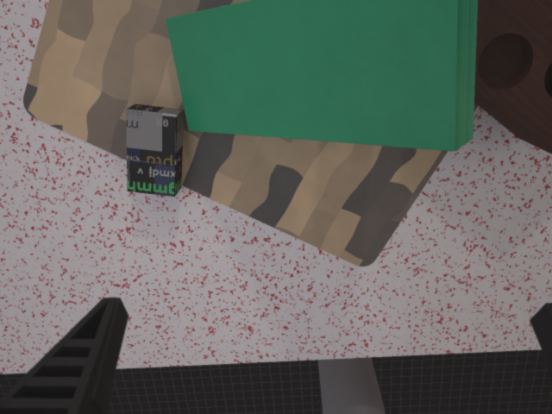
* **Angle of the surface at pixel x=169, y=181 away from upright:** 90 degrees
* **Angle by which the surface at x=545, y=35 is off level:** 0 degrees
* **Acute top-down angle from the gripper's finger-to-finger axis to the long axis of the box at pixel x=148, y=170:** 85 degrees
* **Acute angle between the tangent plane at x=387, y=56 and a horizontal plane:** 41 degrees
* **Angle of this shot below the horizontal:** 68 degrees
